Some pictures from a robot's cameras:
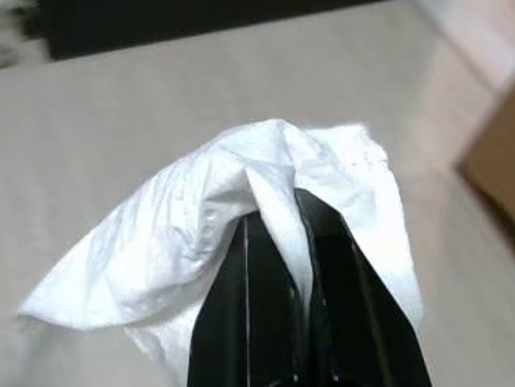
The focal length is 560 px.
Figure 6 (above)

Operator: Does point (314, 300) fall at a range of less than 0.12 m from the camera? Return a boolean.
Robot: true
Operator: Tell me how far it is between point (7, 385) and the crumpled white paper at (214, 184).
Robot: ~0.751 m
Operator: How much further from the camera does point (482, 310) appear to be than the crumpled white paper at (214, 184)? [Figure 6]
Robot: ~0.742 m
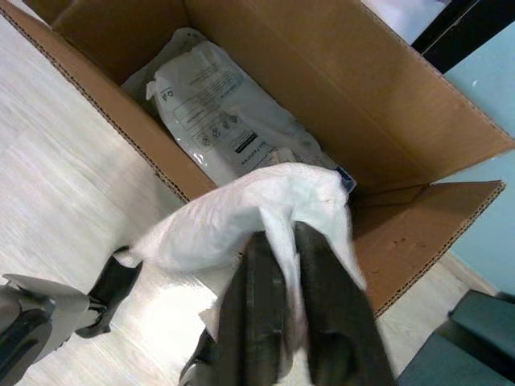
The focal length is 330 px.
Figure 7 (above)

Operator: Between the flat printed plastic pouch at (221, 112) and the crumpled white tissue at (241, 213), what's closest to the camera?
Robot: the crumpled white tissue
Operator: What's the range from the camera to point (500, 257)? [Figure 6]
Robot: ~0.880 m
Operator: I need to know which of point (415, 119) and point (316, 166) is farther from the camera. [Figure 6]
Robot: point (415, 119)
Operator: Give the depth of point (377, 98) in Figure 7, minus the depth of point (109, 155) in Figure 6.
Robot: -0.597 m
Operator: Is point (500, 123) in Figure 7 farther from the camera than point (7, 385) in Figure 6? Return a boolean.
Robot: false
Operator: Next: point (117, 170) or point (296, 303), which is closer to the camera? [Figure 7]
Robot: point (296, 303)
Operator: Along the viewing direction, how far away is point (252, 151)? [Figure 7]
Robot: ~0.501 m
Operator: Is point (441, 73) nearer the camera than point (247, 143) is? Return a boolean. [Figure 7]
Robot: true
